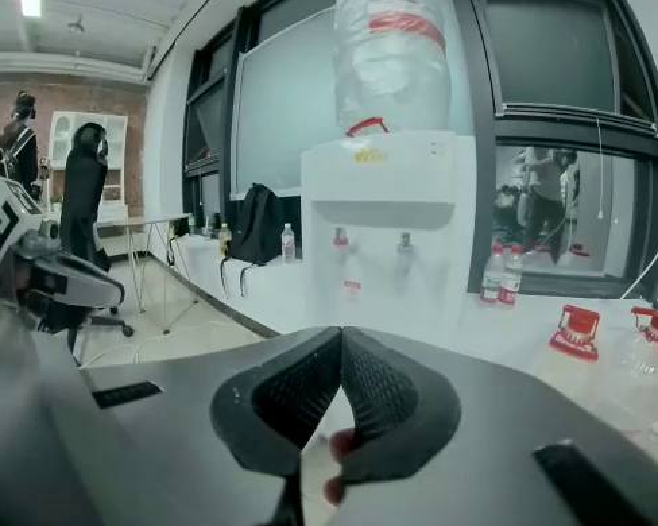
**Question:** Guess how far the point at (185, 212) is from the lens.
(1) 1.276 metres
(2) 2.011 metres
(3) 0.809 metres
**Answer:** 2

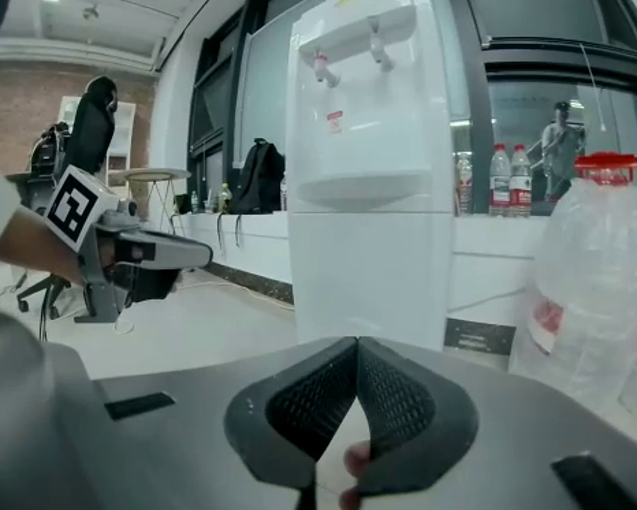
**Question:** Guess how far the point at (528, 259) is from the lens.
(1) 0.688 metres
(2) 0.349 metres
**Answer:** 2

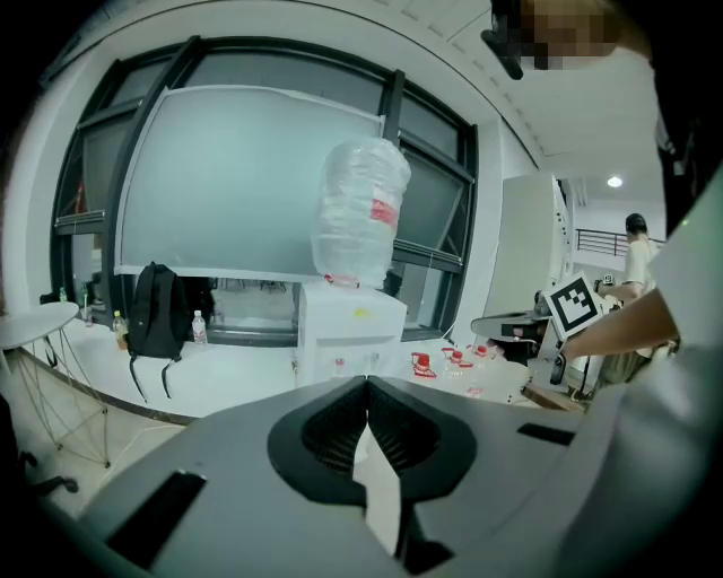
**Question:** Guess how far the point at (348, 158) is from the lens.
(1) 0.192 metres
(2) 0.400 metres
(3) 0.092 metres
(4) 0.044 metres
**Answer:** 2

